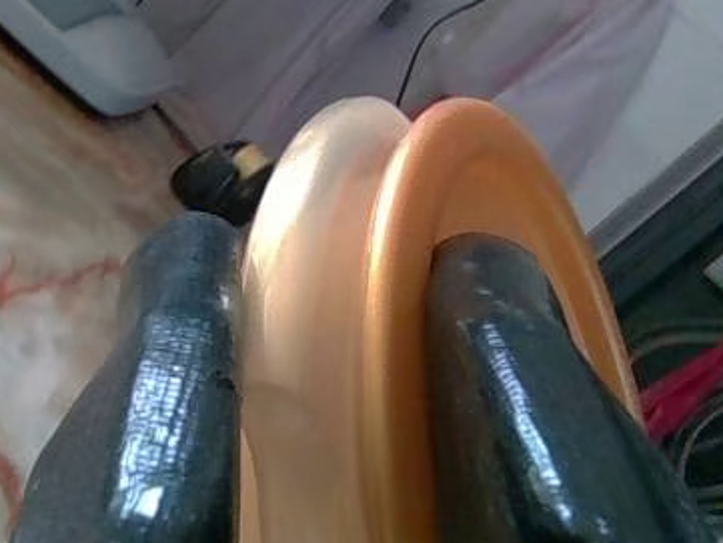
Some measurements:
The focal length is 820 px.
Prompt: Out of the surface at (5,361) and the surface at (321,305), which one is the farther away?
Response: The surface at (5,361) is further.

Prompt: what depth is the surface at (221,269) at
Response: The camera is 8.7 centimeters from the surface at (221,269).

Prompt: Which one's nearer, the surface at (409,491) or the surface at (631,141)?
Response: The surface at (409,491) is closer to the camera.

